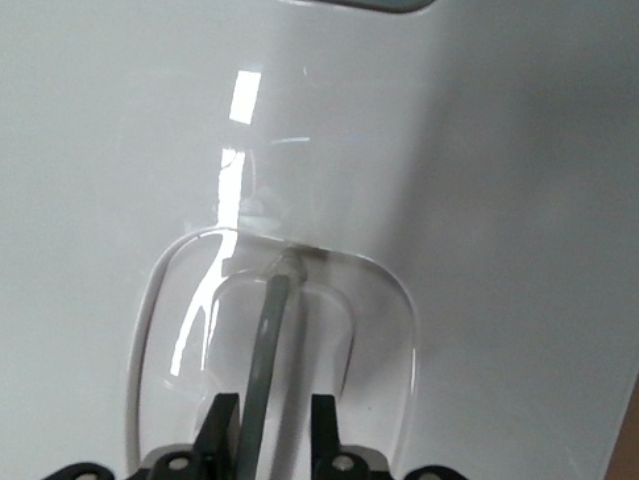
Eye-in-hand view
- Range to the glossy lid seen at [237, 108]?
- It's about 18.6 cm away.
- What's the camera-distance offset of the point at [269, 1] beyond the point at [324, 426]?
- About 3.6 cm.
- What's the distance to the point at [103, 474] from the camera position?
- Approximately 11.2 cm.
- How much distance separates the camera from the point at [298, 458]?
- Roughly 19.7 cm from the viewpoint.
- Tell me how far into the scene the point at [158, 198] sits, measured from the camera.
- Roughly 19.7 cm from the viewpoint.
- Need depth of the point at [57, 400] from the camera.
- Depth: 20.9 cm.
